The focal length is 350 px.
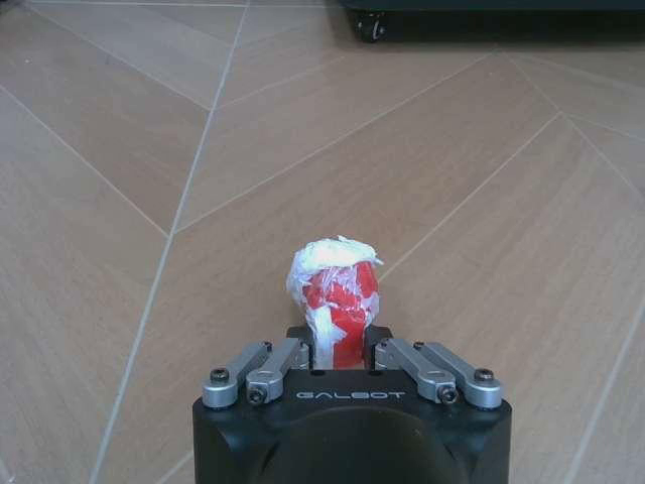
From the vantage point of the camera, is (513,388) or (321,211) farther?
(321,211)

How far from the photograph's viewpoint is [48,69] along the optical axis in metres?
0.379

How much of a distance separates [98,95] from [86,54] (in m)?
0.105

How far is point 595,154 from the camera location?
309 millimetres

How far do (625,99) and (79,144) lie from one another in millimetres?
558

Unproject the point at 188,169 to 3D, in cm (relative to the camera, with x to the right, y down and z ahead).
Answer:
(-10.4, -5.7, 27.8)

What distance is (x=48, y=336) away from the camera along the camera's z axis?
19.0cm

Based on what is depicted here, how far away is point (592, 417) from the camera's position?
16.9cm

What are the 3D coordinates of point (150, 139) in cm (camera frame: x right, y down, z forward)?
(-14.7, -8.9, 30.2)

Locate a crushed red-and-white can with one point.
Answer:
(337,291)

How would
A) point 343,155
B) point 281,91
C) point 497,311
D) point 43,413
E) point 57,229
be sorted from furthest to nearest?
point 281,91 → point 343,155 → point 57,229 → point 497,311 → point 43,413

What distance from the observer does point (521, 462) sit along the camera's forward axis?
0.157 metres

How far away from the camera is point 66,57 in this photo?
397 millimetres

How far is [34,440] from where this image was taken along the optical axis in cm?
16.0

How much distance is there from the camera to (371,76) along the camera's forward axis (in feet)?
1.299

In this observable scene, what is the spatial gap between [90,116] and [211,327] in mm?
261

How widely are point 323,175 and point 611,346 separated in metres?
0.214

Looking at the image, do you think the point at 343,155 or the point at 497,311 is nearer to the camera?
the point at 497,311
